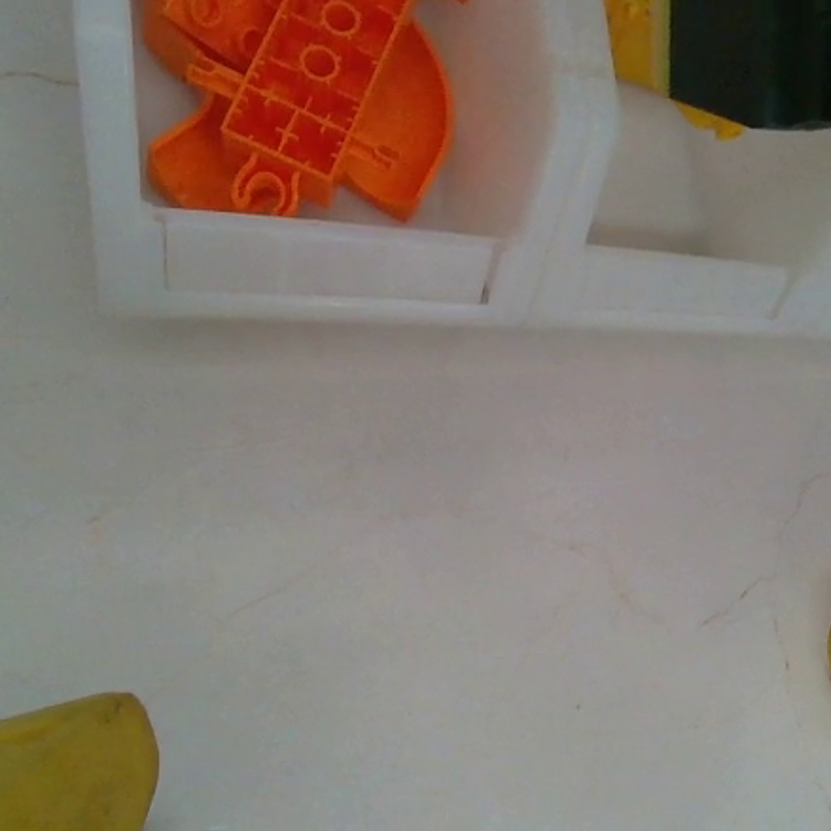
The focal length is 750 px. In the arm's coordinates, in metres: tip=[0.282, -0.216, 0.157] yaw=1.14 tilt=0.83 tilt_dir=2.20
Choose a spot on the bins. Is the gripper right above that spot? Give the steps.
Bins: pixel (665, 305)
Where the gripper would land: (298, 686)
Offset right in the image ≈ 0.109 m
Offset up in the image ≈ 0.124 m
Image right, in the arm's axes = (cos(yaw), sin(yaw)) = (cos(1.14), sin(1.14)) = (0.418, 0.909)
Image up, in the arm's axes = (-sin(yaw), cos(yaw)) = (-0.909, 0.418)
Move = offset right × image right + offset up × image up = 0.109 × (0.418, 0.909) + 0.124 × (-0.909, 0.418) = (-0.067, 0.151) m
Target = tip + move = (0.282, -0.216) + (-0.067, 0.151) = (0.215, -0.065) m
Distance to move = √((-0.067)² + 0.151²) = 0.165 m
Lined up (within 0.02 m)? 0.165 ≥ 0.02, so no
